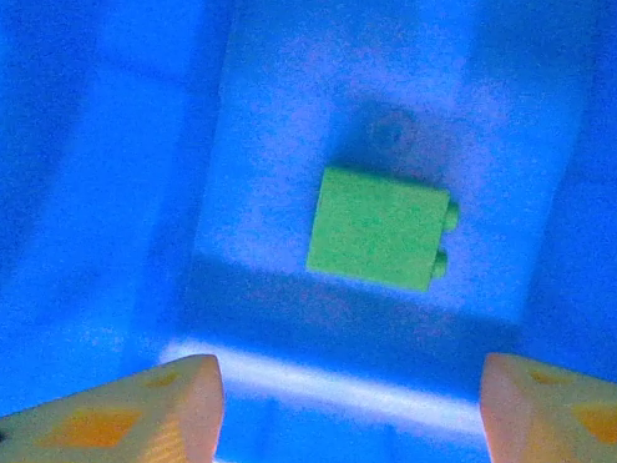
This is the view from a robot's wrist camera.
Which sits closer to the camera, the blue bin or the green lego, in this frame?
the blue bin
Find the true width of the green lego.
3.8 cm
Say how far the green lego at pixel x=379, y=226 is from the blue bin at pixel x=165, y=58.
7.5 cm
